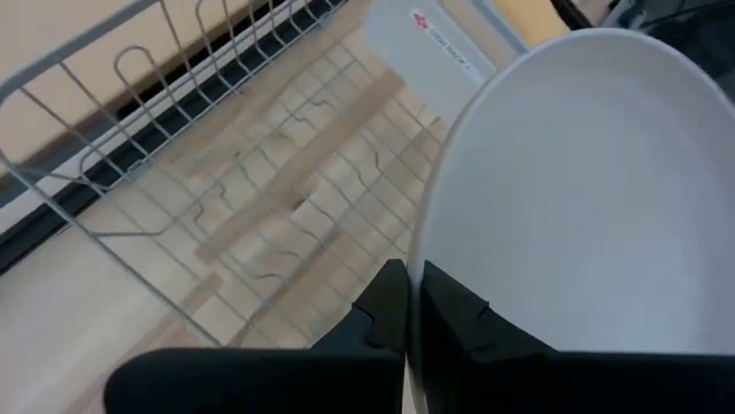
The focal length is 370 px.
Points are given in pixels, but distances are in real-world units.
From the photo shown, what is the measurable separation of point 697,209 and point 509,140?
0.11 metres

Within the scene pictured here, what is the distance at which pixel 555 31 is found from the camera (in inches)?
19.29

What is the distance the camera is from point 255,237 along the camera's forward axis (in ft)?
1.28

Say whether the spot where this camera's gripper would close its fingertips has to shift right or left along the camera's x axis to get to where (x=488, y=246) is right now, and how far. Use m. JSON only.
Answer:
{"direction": "right", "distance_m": 0.032}

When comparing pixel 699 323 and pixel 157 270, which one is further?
pixel 157 270

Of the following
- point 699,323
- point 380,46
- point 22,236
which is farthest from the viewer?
point 380,46

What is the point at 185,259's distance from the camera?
14.41 inches

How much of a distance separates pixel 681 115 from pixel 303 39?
15.28 inches

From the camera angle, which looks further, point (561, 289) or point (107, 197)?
point (107, 197)

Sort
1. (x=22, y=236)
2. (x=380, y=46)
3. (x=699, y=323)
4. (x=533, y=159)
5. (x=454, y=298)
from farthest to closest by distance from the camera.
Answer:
1. (x=380, y=46)
2. (x=22, y=236)
3. (x=699, y=323)
4. (x=533, y=159)
5. (x=454, y=298)

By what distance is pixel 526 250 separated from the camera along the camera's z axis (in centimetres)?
14.2

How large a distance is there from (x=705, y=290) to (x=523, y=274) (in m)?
0.10

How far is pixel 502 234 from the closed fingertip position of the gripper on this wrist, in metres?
0.05

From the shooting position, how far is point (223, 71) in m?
0.40

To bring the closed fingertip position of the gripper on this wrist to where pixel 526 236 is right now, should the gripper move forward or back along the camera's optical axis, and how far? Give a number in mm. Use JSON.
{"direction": "forward", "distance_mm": 32}

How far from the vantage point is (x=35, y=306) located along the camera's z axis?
0.32 m

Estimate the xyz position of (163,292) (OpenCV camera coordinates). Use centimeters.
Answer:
(-20.0, 7.9, 35.6)

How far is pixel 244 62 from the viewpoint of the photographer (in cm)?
40.8

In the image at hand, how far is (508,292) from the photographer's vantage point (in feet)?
0.45

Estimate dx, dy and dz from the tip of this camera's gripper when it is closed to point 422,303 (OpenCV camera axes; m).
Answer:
(0.001, 0.001, -0.029)

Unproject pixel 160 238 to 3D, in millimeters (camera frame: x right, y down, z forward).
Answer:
(-206, 27, 361)

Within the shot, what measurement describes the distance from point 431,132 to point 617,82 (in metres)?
0.34

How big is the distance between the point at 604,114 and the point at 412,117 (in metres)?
0.34

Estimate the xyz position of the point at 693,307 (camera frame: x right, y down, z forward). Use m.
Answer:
(0.144, 0.044, 0.165)

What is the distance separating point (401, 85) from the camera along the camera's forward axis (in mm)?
476

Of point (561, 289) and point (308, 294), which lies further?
point (308, 294)

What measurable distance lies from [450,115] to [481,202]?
0.34m
